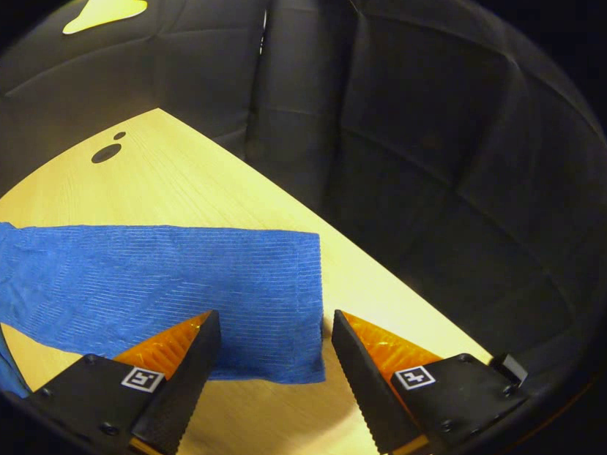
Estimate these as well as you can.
Is point <246, 397> or is the tabletop at <107, 153> the farther one from the camera? Reply in plain English. My answer is the tabletop at <107, 153>.
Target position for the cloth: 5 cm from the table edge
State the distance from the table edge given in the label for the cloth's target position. The label gives a distance of 5 cm from the table edge.
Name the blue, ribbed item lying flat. A piece of cloth, like a towel
Less than 0.32 m from the camera: is that where point <180, 112> is? Return a boolean. False
Calculate the distance from the tabletop at <107, 153> to point <389, 318>. Reply in plain English. That's roughly 0.441 m.
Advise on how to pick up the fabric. Pinch it gently at an edge or corner and lift slowly so it doesn't bunch up or slip.
Taking 0.4 m as the threshold, is the table at <168, 173> beyond it from the camera? Return a boolean. False
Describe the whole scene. A blue ribbed cloth lies spread out on a pale wooden tabletop, with two dark holes near the table's far corner. Dark, creased material hangs behind the table. Two gripper fingers with orange parts and black-and-white markers reach in from the bottom.
